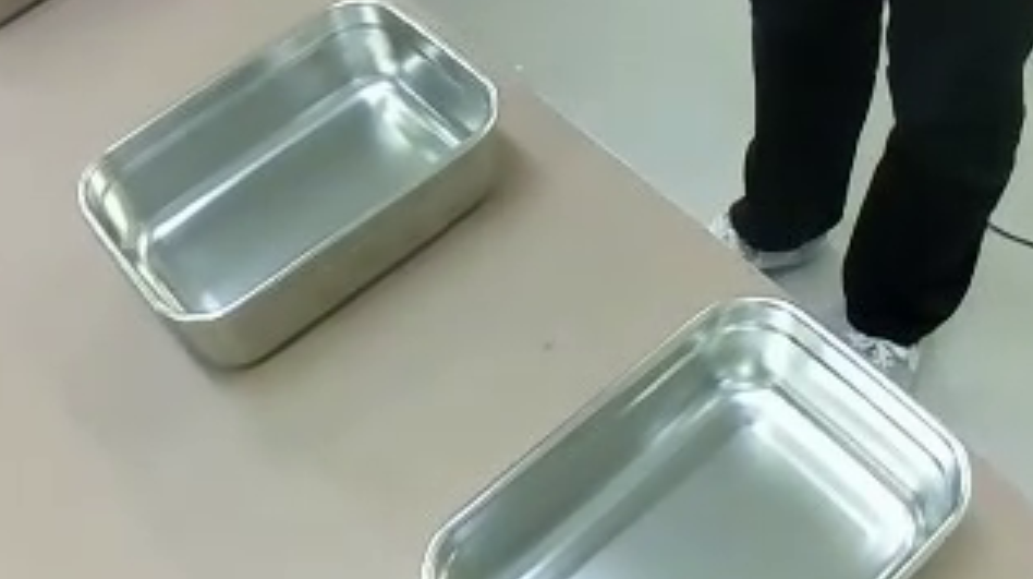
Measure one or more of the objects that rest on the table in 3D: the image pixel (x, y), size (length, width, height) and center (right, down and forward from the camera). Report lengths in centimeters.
- metal tray: [272, 194], [18.8, 13.9, 5.4], [-10.1, -5.2, 55.2] cm

